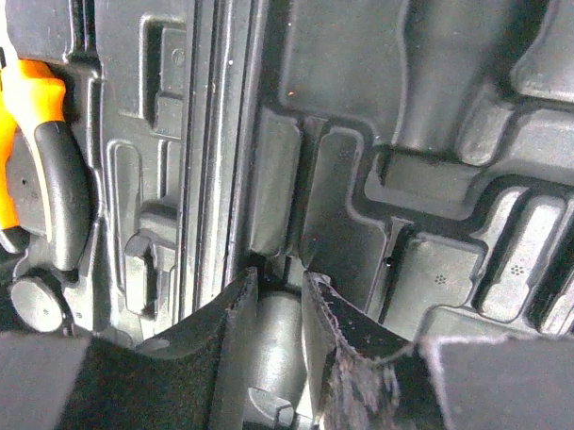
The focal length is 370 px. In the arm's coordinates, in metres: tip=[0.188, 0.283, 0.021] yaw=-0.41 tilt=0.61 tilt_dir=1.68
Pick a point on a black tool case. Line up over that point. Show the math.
Black tool case: at (383, 146)
Spot straight below the gripper: (278, 276)
Offset right in the picture ≈ 0.037 m
Offset up in the picture ≈ 0.053 m
Picture right, in the arm's axes = (cos(yaw), sin(yaw)) = (cos(-0.41), sin(-0.41)) = (0.917, -0.399)
Picture up, in the arm's axes = (-sin(yaw), cos(yaw)) = (0.399, 0.917)
Move = offset right × picture right + offset up × picture up = 0.037 × (0.917, -0.399) + 0.053 × (0.399, 0.917) = (0.055, 0.034) m
New position = tip + move = (0.188, 0.283) + (0.055, 0.034) = (0.243, 0.317) m
Distance to move = √(0.055² + 0.034²) = 0.065 m
Lined up before the move (within 0.02 m)? 0.065 ≥ 0.02, so no
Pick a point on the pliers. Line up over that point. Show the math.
Pliers: at (20, 93)
Spot straight below the gripper: (278, 276)
Offset right in the picture ≈ -0.100 m
Offset up in the picture ≈ 0.070 m
Picture right, in the arm's axes = (cos(yaw), sin(yaw)) = (cos(-0.41), sin(-0.41)) = (0.917, -0.399)
Picture up, in the arm's axes = (-sin(yaw), cos(yaw)) = (0.399, 0.917)
Move = offset right × picture right + offset up × picture up = -0.100 × (0.917, -0.399) + 0.070 × (0.399, 0.917) = (-0.064, 0.104) m
New position = tip + move = (0.188, 0.283) + (-0.064, 0.104) = (0.124, 0.387) m
Distance to move = √((-0.064)² + 0.104²) = 0.122 m
Lined up before the move (within 0.02 m)? 0.122 ≥ 0.02, so no
